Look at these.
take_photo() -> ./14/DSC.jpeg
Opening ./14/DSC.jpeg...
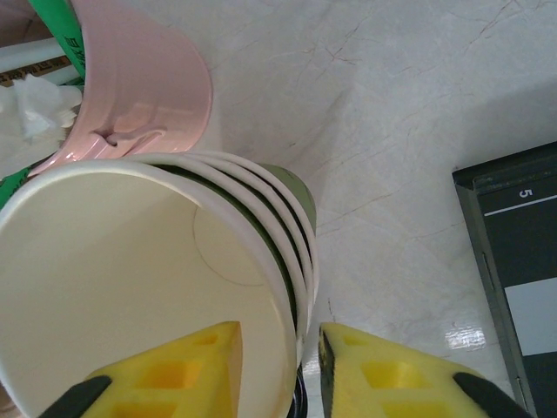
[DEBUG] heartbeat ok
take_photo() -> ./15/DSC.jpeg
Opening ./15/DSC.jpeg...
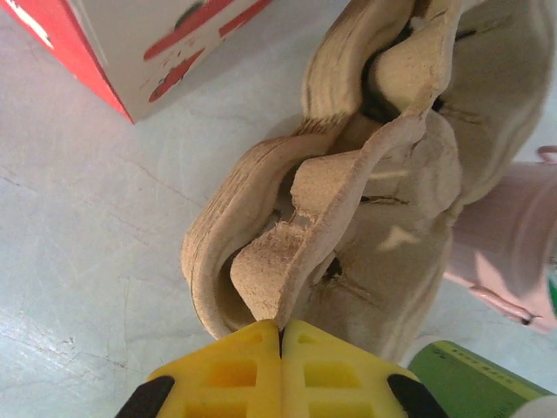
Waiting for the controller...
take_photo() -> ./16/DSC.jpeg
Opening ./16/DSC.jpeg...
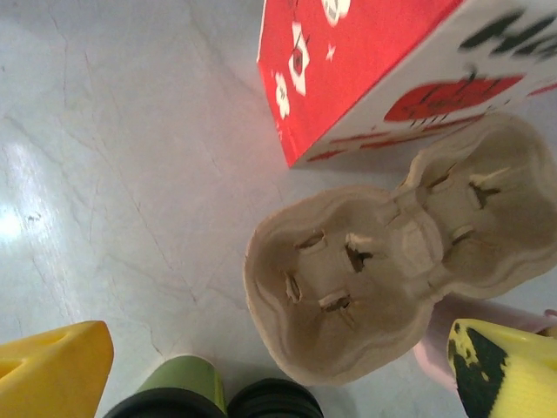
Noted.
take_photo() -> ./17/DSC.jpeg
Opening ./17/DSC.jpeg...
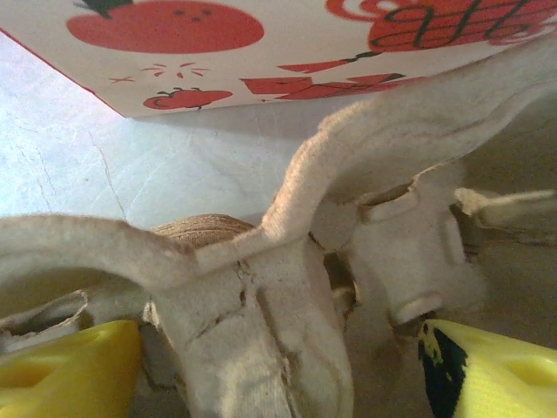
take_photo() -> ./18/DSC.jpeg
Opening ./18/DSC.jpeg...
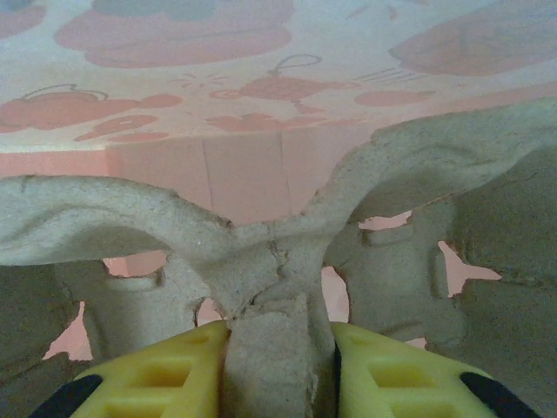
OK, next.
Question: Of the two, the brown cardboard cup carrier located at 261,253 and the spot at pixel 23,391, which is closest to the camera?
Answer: the brown cardboard cup carrier located at 261,253

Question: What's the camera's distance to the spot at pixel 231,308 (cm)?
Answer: 6.9 centimeters

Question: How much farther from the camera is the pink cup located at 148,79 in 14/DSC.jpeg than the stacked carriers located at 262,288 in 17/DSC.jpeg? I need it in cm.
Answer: 9.5 centimeters

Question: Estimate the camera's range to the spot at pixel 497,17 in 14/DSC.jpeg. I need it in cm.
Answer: 18.8 centimeters

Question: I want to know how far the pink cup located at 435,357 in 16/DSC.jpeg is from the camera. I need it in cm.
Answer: 29.2 centimeters

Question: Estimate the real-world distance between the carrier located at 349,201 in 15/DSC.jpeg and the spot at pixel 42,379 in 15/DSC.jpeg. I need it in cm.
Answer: 21.4 centimeters

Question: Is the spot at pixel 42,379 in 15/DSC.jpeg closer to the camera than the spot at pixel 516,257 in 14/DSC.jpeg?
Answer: no

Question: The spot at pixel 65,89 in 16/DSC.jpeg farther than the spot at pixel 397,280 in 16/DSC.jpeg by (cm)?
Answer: 8.2 centimeters

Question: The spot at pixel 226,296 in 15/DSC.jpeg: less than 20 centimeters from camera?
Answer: yes

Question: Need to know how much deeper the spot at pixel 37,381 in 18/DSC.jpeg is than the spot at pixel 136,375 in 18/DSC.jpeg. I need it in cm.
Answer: 3.3 centimeters

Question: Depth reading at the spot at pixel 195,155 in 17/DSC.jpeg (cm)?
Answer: 17.9 centimeters

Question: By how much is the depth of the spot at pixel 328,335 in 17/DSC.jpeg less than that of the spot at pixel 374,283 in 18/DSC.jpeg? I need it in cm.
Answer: 4.7 centimeters

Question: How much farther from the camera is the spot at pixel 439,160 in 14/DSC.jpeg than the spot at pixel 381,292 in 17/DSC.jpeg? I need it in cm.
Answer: 9.5 centimeters

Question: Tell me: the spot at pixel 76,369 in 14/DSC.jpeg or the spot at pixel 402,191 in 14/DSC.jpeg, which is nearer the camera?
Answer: the spot at pixel 76,369 in 14/DSC.jpeg

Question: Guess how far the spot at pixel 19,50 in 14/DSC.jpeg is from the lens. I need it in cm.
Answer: 16.1 centimeters

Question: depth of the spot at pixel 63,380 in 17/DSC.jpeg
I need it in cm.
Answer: 6.3 centimeters

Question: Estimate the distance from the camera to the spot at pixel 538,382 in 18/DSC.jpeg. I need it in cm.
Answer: 12.3 centimeters

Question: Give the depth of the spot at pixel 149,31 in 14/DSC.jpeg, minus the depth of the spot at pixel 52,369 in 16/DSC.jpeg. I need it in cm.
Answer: 10.1 centimeters

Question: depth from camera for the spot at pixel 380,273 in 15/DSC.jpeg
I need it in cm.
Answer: 16.2 centimeters

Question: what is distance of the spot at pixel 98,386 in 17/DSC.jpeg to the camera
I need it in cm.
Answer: 7.4 centimeters

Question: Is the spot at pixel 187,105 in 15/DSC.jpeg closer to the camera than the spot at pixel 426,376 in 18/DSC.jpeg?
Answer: no

